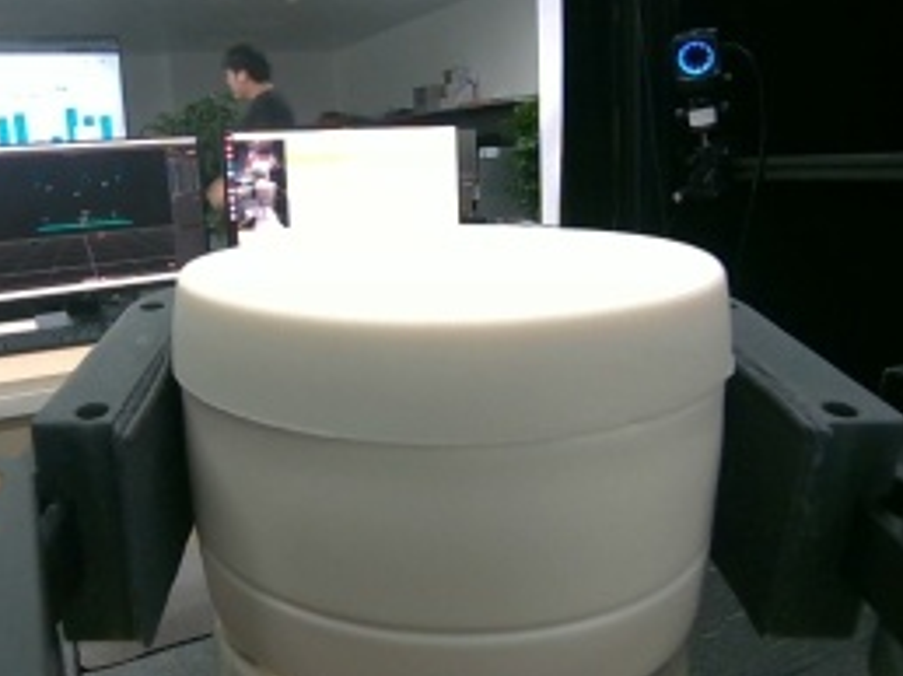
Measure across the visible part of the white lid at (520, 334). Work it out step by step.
True span ≈ 5.5 cm
Opposite edges: (173, 334), (729, 334)
Span in pixels = 729 - 173 = 556 px
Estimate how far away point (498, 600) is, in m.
0.065
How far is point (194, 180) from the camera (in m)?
1.733
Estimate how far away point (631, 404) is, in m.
0.065
